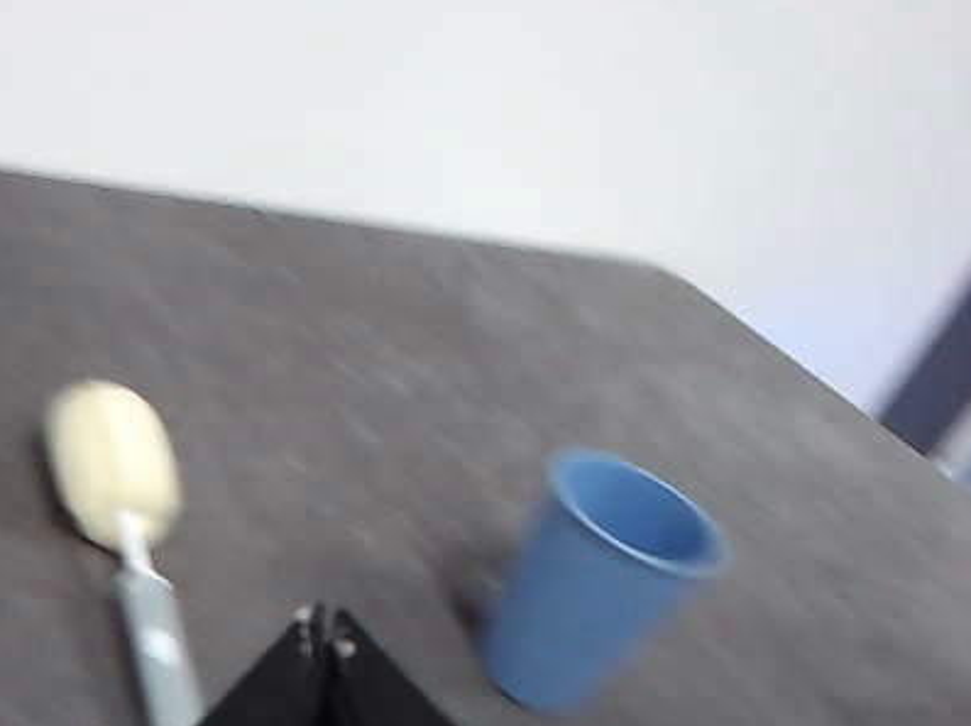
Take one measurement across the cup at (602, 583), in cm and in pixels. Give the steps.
True size ≈ 12.4 cm
Edge pixels: (539, 709), (655, 478)
Size in pixels = √((655 - 539)² + (709 - 478)²) = 258 px
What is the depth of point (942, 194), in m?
1.347
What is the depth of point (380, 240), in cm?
99.2
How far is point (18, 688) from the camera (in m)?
0.430
